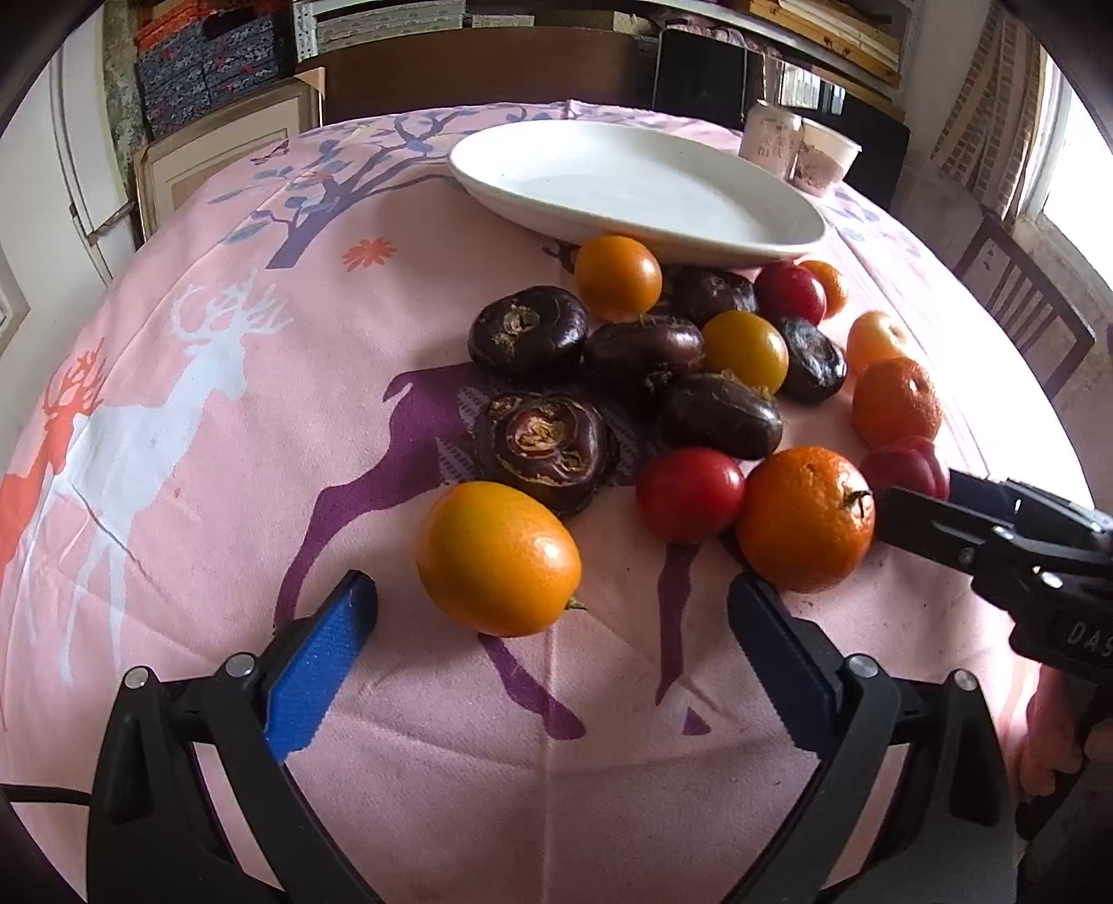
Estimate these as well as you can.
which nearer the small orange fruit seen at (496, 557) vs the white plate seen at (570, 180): the small orange fruit
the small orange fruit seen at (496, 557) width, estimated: 3.8 cm
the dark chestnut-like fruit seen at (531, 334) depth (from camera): 14.7 cm
